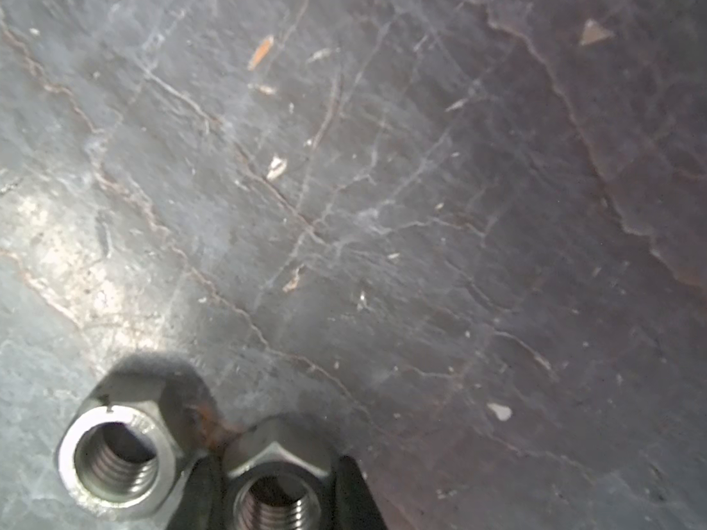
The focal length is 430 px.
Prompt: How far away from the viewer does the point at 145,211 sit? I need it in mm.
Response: I'd estimate 84 millimeters.

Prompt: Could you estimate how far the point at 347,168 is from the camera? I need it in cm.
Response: I'd estimate 9.0 centimeters.

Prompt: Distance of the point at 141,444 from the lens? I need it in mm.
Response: It's 90 millimeters away.

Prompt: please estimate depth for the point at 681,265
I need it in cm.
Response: Around 10.6 centimeters.

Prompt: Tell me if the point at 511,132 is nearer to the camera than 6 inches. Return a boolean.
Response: True

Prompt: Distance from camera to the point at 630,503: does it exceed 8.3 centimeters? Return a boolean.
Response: True

